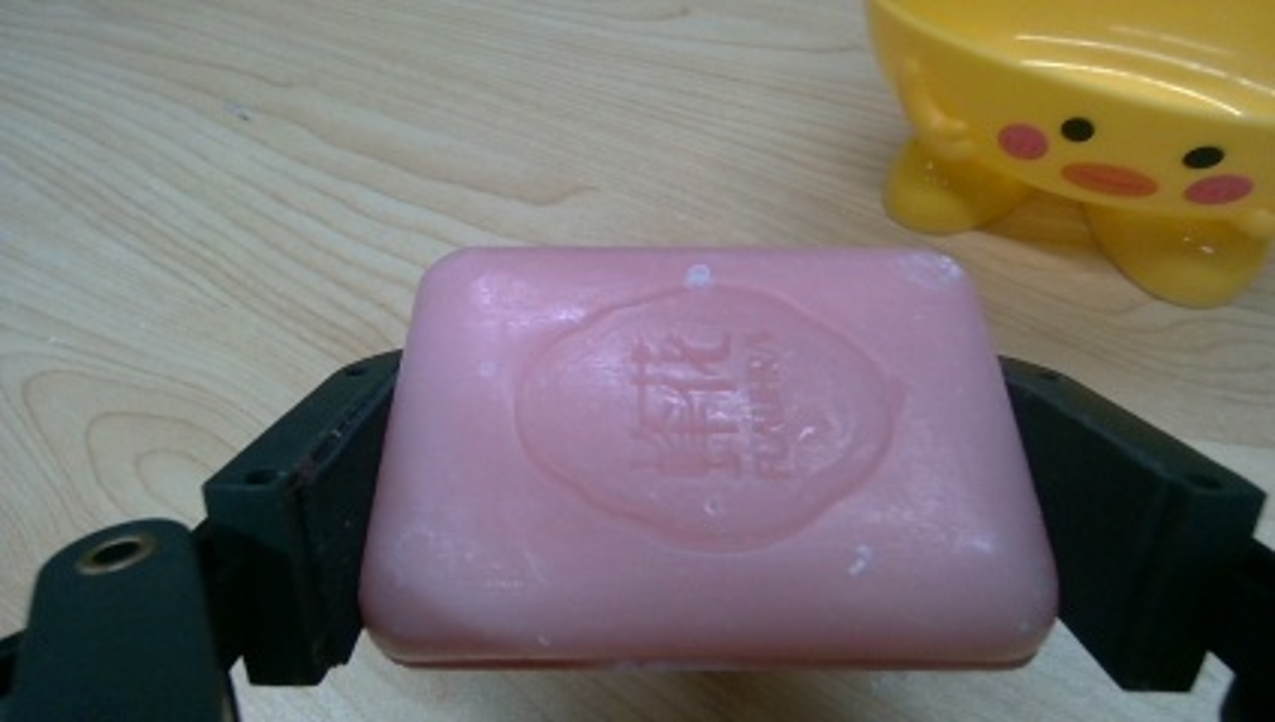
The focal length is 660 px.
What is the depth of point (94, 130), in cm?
24.3
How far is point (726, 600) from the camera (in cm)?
6.5
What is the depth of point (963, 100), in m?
0.137
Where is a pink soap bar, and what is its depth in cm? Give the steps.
Pixel: (705, 482)
Edge pixels: (386, 458), (1023, 458)
Span in the image = 1023 - 386 = 637 px
Actual span ~ 7.1 cm
Distance = focal length * actual span / span in the image = 660 * 7.1 / 637 = 7.4 cm
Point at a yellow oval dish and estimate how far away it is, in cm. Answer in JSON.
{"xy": [1096, 100], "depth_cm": 12.0}
